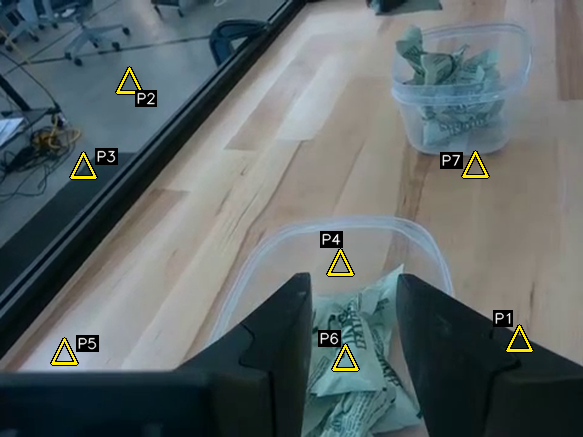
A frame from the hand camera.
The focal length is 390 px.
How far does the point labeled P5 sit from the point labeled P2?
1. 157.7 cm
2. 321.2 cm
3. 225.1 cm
2.

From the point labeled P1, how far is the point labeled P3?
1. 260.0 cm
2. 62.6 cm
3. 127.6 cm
1.

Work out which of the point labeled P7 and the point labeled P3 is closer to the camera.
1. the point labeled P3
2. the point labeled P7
2.

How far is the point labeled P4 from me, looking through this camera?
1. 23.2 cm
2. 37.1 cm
1.

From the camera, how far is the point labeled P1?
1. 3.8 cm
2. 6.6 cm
2.

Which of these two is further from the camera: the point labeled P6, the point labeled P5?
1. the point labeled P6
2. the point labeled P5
2.

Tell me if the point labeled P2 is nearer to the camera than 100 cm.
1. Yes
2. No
2.

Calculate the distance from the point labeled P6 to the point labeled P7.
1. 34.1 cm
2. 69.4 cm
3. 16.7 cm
3.

